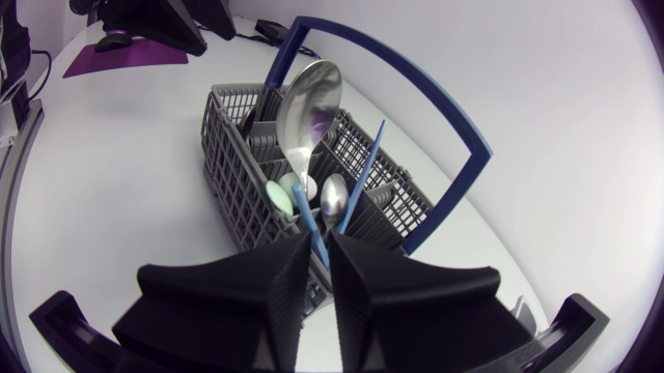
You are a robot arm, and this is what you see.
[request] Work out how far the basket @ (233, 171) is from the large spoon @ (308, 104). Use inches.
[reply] 3.8 inches
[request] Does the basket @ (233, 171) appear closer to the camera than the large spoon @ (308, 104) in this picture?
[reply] No
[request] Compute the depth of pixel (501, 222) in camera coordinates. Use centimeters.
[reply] 49.6 centimeters
